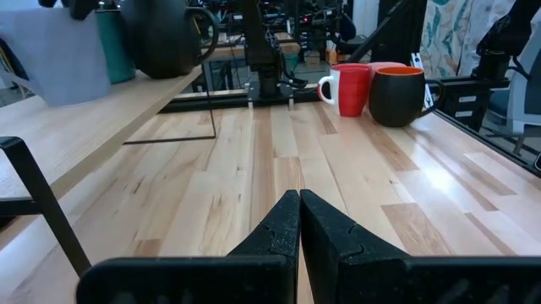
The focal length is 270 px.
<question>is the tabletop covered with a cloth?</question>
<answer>no, the wooden tabletop is bare.</answer>
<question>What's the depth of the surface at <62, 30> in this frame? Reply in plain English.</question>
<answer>The photo places the surface at <62, 30> at a depth of 27.8 cm.</answer>
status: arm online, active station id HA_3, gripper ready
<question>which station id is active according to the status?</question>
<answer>station HA_3</answer>
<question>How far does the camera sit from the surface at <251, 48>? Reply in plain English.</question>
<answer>The camera depth at the surface at <251, 48> is 64.9 cm.</answer>
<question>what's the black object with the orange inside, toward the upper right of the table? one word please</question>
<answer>mug</answer>
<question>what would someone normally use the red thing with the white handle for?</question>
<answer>drinking hot drinks</answer>
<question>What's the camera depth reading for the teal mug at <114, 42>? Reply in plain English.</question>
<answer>The camera depth at the teal mug at <114, 42> is 37.6 cm.</answer>
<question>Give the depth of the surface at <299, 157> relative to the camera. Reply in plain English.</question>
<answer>The surface at <299, 157> appears at a camera distance of 47.3 cm.</answer>
